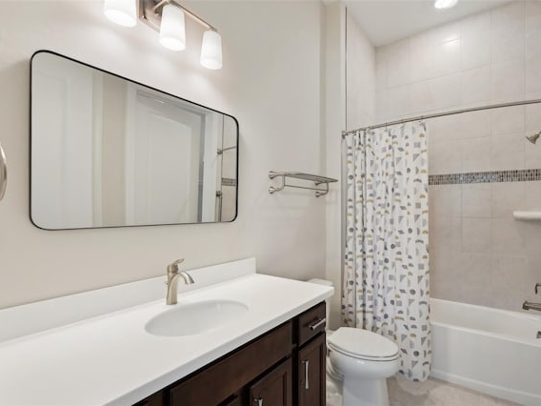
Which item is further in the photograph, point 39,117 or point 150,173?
point 150,173

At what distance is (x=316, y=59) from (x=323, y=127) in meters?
0.54

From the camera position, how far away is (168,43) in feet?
4.35

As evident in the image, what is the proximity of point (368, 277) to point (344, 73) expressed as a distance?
5.50ft

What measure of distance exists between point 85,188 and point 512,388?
2630 mm

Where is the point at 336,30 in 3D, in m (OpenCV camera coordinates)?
(0.56, -1.45, 2.57)

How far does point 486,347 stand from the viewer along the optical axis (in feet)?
6.49

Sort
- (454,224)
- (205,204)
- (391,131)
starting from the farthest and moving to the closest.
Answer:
(454,224), (391,131), (205,204)

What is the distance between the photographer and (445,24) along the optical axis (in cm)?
283

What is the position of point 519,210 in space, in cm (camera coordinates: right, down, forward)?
(201, 6, 240)

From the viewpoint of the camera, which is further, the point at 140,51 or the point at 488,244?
the point at 488,244

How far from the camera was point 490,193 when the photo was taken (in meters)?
2.54

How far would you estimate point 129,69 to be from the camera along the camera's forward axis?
4.24 feet

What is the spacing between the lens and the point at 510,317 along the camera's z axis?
2376 mm

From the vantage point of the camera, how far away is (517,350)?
6.15 feet

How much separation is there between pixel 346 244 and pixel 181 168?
1.52m

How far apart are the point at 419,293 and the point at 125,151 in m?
1.99

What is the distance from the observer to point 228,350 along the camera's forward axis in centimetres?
96

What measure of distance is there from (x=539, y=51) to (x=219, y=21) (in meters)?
2.52

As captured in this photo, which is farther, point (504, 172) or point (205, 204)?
point (504, 172)

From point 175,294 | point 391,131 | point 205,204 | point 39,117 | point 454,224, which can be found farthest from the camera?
point 454,224

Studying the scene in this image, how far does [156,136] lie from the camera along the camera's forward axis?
1.40 meters

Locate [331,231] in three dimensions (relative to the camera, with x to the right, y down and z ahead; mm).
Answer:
(518, 236, 2571)
